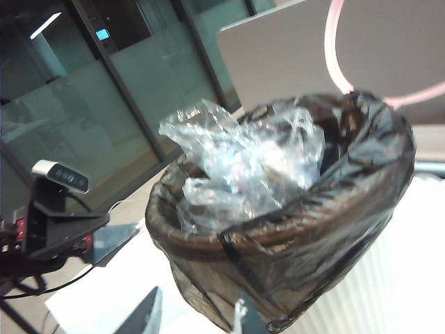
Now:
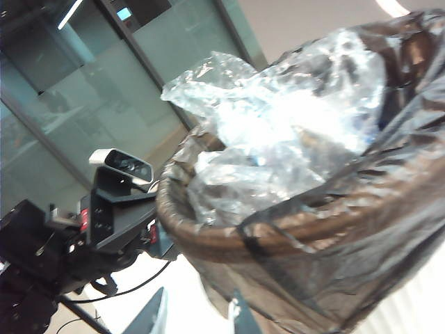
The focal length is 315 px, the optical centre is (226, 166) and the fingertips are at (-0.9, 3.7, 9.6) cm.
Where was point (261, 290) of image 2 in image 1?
[231, 284]
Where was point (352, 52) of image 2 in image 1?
[304, 125]
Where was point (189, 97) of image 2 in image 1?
[182, 134]
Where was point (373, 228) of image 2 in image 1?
[311, 239]
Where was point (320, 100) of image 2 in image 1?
[282, 151]
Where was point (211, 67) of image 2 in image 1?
[199, 111]
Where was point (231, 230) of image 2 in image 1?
[213, 237]
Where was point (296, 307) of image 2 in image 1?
[256, 299]
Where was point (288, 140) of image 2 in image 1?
[259, 176]
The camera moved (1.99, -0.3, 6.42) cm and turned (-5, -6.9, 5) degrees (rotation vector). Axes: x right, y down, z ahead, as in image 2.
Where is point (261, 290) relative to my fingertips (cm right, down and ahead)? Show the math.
In image 1: (231, 284)
Lens distortion: small
Without the rotation = (231, 284) rotated by (5, 6.9, -5) degrees = (277, 252)
Shift in y = 252 - 290 = -38 px
Pixels from centre = 252 - 166 = 86 px
Depth = (focal length × move down - pixels from centre × move ahead) / shift = (315 × (-0.3) - 86 × 6.42) / (-38) = (-94.5 - 552.12) / (-38) = -646.62 / (-38) = 17.0 cm
Right of the camera = (x - centre x) × depth / focal length = (261 - 226) × 17.0 / 315 = 1.9 cm
Down from the camera = (y - centre y) × depth / focal length = (290 - 166) × 17.0 / 315 = 6.7 cm
From the fingertips = (right, down, depth) - fingertips = (1.9, 6.7, 17.0) - (-0.9, 3.7, 9.6) = (2.8, 3.0, 7.4) cm
Would the fingertips close on that exact spot? no
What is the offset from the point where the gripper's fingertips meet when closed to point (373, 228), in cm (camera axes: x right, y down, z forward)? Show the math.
In image 1: (311, 239)
Lens distortion: small
Without the rotation = (311, 239) rotated by (5, 6.9, -5) degrees = (357, 203)
Shift in y = 203 - 228 = -25 px
Pixels from centre = 203 - 166 = 37 px
Depth = (focal length × move down - pixels from centre × move ahead) / shift = (315 × (-0.3) - 37 × 6.42) / (-25) = (-94.5 - 237.54) / (-25) = -332.04 / (-25) = 13.3 cm
Right of the camera = (x - centre x) × depth / focal length = (373 - 226) × 13.3 / 315 = 6.2 cm
Down from the camera = (y - centre y) × depth / focal length = (228 - 166) × 13.3 / 315 = 2.6 cm
From the fingertips = (right, down, depth) - fingertips = (6.2, 2.6, 13.3) - (-0.9, 3.7, 9.6) = (7.1, -1.1, 3.7) cm
Would the fingertips close on that exact spot? no
